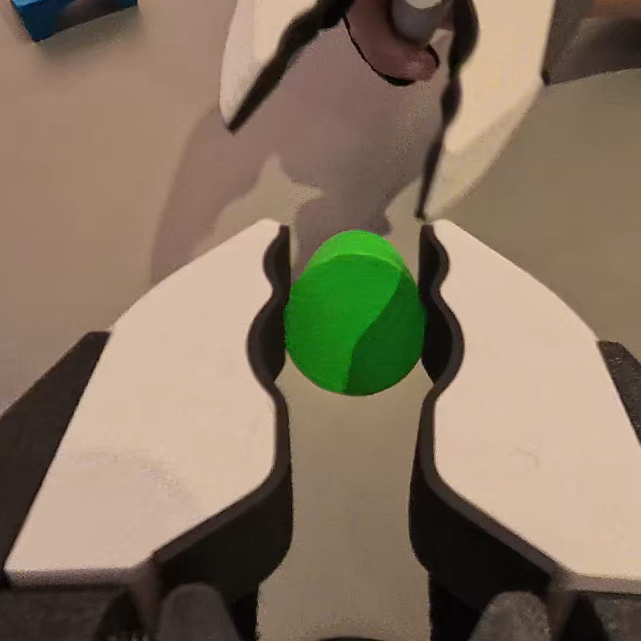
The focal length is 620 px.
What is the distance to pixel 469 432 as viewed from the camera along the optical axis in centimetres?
7.9

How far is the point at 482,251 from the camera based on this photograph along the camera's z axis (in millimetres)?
113

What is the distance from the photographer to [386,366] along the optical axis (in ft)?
0.430

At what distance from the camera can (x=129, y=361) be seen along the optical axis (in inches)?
3.60

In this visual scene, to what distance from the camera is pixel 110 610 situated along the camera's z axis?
0.064 m

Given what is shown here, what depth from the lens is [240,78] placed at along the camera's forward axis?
0.575 ft

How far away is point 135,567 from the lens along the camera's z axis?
0.066 m

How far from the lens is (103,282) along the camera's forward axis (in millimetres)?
323
